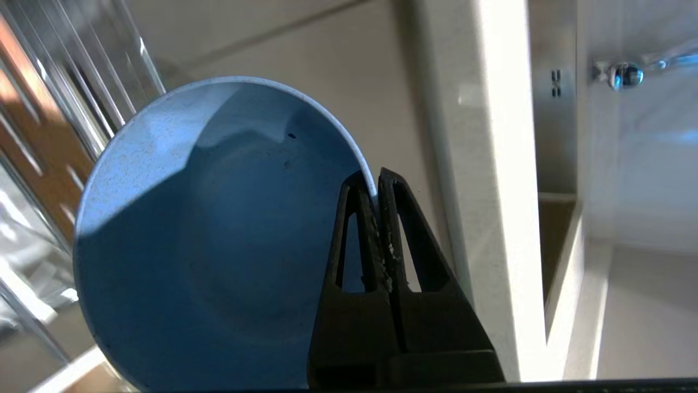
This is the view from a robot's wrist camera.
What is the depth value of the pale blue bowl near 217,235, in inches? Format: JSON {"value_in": 7.4}
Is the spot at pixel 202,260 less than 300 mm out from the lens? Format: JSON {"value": true}
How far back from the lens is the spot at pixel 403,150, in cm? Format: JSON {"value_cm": 31.2}
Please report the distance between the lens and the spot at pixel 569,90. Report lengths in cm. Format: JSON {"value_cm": 58.6}
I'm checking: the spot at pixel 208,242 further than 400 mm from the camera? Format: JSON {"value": false}
